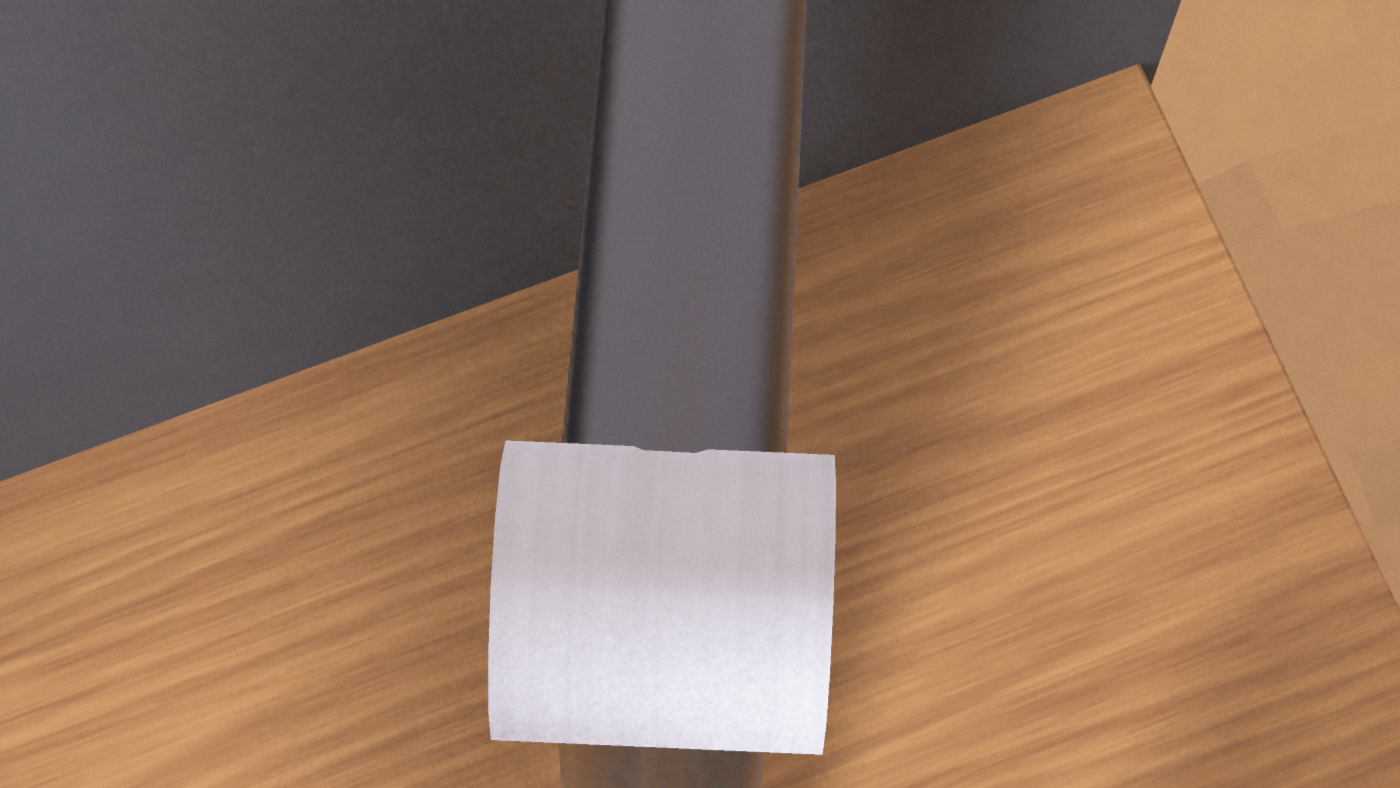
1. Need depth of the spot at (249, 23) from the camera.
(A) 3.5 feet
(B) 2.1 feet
A
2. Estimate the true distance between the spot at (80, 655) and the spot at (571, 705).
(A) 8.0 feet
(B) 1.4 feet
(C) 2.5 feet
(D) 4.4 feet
C
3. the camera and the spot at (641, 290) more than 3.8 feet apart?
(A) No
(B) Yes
A
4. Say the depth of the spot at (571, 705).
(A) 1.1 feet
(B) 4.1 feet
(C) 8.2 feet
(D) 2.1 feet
D
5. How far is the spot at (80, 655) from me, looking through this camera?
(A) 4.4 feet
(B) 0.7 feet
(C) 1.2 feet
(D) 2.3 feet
A
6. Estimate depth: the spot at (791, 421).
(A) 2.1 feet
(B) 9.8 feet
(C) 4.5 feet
C
